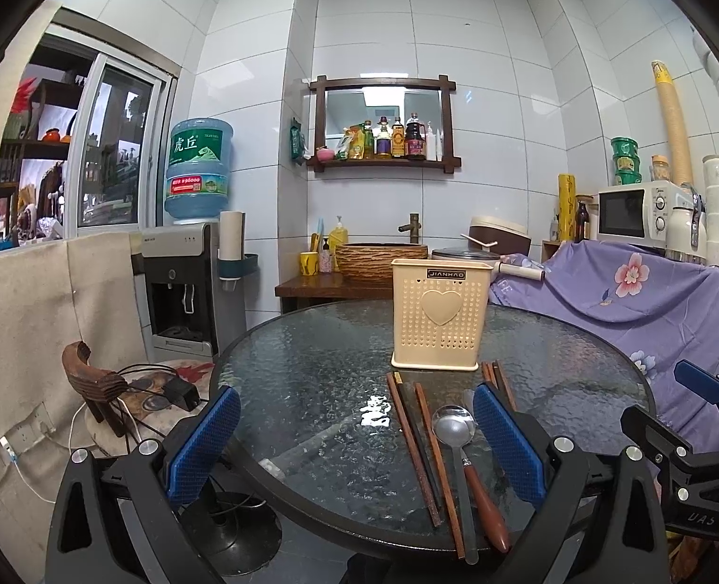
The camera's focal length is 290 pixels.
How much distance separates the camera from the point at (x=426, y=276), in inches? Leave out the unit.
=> 15.2
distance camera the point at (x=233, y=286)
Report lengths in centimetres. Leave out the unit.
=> 95.8
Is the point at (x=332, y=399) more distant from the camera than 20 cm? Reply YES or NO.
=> YES
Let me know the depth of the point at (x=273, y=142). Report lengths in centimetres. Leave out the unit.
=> 102.9
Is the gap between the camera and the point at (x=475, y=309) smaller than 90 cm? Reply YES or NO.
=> YES
